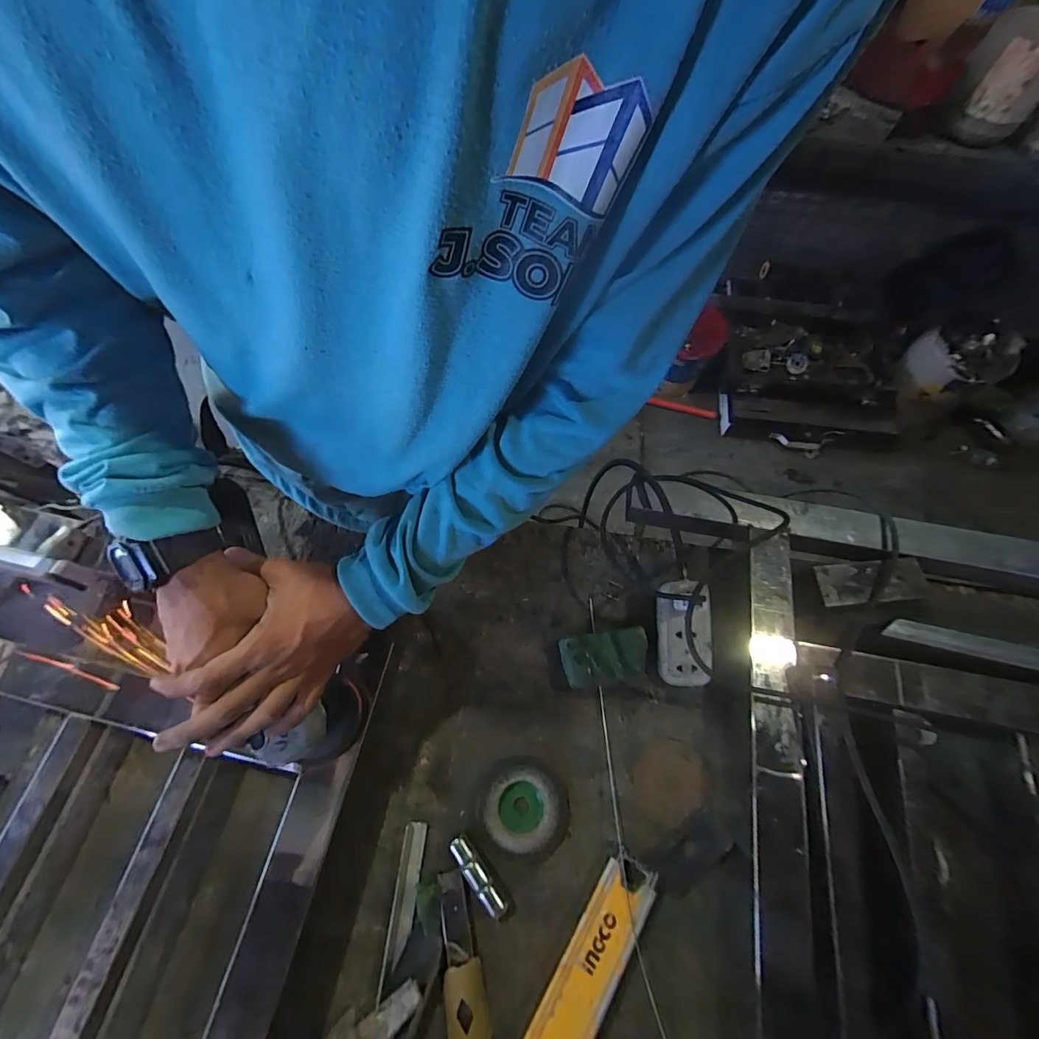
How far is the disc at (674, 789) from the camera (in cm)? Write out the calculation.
Endpoints: (669, 739), (669, 828)
Physical size ≈ 9.9 cm
Apparent size = 828 - 739 = 89 px
Focal length ≈ 440 px
Depth = focal length × physical size / apparent size = 440 × 9.9 / 89 = 48.9 cm
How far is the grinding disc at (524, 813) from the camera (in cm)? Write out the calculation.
Endpoints: (524, 758), (524, 858)
Physical size ≈ 10.6 cm
Apparent size = 858 - 758 = 100 px
Depth = focal length × physical size / apparent size = 440 × 10.6 / 100 = 46.6 cm
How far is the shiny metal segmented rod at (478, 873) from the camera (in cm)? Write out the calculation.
Endpoints: (454, 837), (502, 917)
Physical size ≈ 9.4 cm
Apparent size = √((502 - 454)² + (917 - 837)²) = 93 px
Depth = focal length × physical size / apparent size = 440 × 9.4 / 93 = 44.5 cm
